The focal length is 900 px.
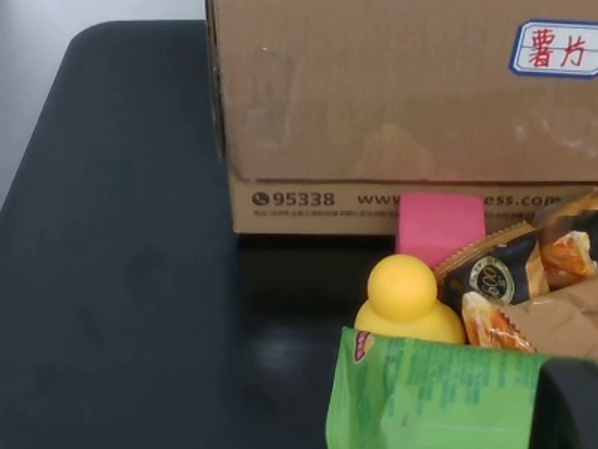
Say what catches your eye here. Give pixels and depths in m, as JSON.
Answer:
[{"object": "dark table", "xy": [135, 319], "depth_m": 0.408}, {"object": "green snack bag", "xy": [447, 424], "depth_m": 0.294}]

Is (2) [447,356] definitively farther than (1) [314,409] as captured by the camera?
No

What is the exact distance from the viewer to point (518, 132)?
386 millimetres

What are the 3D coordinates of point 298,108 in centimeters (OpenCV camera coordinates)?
(0.0, -4.9, 38.3)

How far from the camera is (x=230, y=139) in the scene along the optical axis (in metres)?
0.397

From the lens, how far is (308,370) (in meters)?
0.384

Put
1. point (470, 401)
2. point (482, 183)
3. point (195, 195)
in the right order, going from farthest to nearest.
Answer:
point (195, 195)
point (482, 183)
point (470, 401)

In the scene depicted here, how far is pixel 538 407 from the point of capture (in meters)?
0.114

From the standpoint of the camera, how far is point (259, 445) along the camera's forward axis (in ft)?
1.170

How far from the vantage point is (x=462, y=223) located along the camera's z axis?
40.1 centimetres

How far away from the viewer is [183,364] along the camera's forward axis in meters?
0.388

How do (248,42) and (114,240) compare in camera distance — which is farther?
(114,240)

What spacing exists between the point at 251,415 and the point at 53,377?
8.9 centimetres

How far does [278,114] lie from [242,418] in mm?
128

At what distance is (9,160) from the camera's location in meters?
0.726

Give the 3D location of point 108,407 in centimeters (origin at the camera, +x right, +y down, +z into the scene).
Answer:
(-7.9, 7.6, 37.2)

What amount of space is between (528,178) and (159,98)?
0.783 feet

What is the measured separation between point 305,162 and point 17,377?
15.7 centimetres
